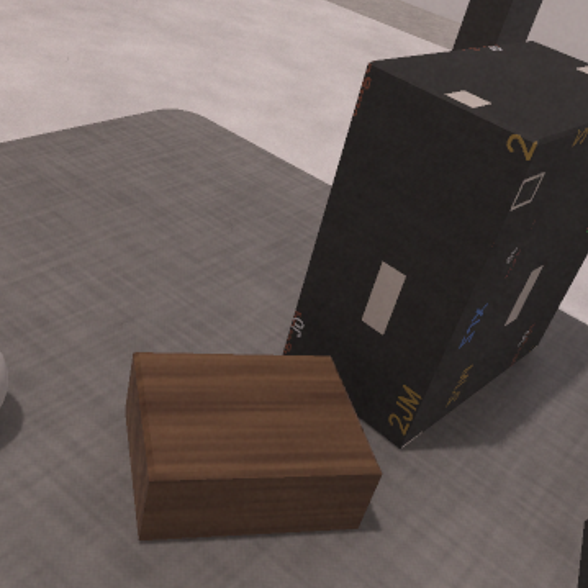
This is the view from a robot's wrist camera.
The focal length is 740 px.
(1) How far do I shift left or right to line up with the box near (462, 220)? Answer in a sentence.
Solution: The off-center distance of the box near (462, 220) from the gripper centerline is 4.4cm right.
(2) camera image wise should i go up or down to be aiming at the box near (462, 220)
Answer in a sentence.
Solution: In image space, the end effector points at the box near (462, 220) after moving up.
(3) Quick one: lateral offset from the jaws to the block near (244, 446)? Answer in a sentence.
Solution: The side offset from the fingertips to the block near (244, 446) works out to 0.3cm left.
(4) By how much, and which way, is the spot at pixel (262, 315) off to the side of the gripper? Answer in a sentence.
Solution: The off-center distance of the spot at pixel (262, 315) from the gripper centerline is 0.1cm right.
